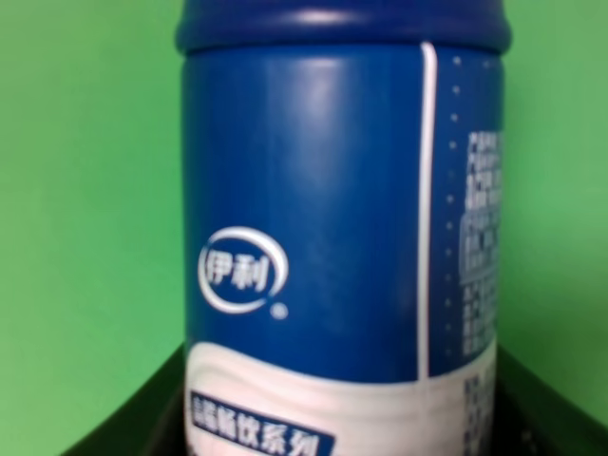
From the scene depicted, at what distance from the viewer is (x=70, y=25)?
0.17 meters

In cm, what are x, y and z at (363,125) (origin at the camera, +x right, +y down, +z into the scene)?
(0.7, -1.2, 6.9)

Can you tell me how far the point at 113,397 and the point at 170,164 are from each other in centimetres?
6.8

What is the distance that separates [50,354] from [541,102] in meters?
0.17

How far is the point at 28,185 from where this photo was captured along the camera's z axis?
0.17 meters

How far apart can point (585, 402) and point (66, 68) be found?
0.18m

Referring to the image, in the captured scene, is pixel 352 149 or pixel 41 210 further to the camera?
pixel 41 210

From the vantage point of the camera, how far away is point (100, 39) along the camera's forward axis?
17.1 centimetres

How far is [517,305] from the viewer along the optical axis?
0.589 feet

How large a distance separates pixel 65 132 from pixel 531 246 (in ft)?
0.48

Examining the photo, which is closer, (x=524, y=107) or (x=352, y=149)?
(x=352, y=149)

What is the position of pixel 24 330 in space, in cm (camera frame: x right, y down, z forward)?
(-7.7, 2.9, 16.2)

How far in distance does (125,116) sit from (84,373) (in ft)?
0.24

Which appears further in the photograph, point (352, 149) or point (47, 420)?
point (47, 420)

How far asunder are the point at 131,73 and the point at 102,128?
1.9 centimetres

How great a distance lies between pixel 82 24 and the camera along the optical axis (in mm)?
171

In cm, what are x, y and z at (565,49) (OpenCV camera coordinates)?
(8.6, -5.7, 19.0)

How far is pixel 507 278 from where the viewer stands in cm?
18.0

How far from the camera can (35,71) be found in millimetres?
169

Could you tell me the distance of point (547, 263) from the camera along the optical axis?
7.20 inches

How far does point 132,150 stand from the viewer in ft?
0.56
